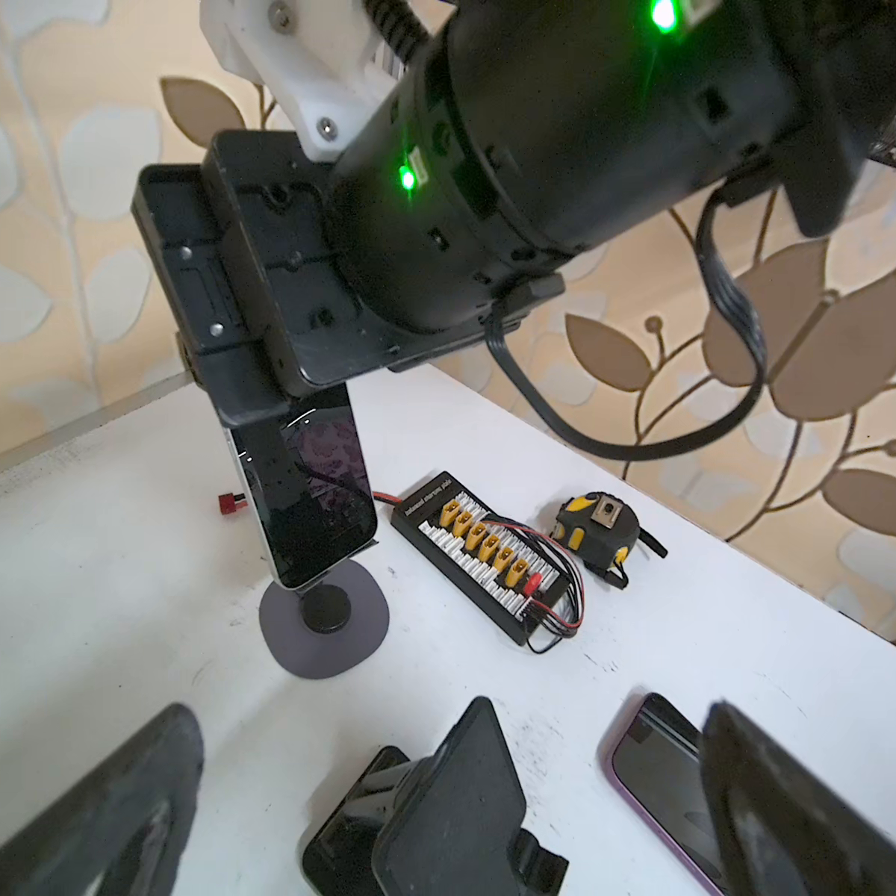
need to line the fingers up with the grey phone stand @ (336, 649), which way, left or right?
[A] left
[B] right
A
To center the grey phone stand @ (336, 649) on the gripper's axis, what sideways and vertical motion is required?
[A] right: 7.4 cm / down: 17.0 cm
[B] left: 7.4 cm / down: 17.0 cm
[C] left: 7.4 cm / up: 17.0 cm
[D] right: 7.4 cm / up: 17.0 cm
B
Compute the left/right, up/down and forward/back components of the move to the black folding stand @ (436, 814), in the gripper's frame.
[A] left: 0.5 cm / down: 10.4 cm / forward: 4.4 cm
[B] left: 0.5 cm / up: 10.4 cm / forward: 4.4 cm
A
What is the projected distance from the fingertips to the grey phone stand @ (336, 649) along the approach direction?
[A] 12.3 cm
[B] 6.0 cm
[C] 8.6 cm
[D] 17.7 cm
D
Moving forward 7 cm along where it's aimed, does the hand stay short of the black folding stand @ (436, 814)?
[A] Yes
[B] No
B
